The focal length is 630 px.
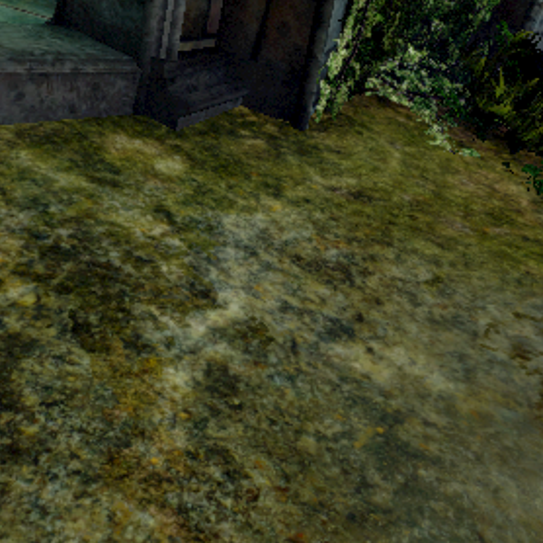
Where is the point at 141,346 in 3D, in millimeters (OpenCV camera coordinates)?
(-430, 242, 2042)

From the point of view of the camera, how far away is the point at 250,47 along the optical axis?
14.2 ft

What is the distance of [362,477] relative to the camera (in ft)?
5.90

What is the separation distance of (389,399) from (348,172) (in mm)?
2076

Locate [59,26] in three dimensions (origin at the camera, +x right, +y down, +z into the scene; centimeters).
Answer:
(-133, -154, 382)

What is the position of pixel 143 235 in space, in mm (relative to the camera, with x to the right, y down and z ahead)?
(-558, -161, 2676)

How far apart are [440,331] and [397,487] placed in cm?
96

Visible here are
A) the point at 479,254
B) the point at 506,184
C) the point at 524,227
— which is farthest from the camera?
the point at 506,184

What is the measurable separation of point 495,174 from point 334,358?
9.18 feet

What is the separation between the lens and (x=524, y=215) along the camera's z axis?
13.0ft

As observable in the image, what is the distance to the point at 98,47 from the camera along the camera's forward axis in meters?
3.69

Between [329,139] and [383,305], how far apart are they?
6.40 feet

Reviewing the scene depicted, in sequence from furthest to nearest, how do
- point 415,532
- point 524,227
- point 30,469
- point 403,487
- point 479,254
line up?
1. point 524,227
2. point 479,254
3. point 403,487
4. point 415,532
5. point 30,469

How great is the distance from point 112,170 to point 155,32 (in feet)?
3.54

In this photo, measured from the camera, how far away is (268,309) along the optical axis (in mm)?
2449

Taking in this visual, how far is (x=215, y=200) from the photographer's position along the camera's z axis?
3.17 meters

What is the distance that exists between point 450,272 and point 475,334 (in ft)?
1.67

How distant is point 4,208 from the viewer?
2.54 m

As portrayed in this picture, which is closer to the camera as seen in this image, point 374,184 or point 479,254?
point 479,254

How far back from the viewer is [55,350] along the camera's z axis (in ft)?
6.29

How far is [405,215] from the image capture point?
3.58 meters

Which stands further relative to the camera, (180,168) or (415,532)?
(180,168)

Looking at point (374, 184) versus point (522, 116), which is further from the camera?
point (522, 116)
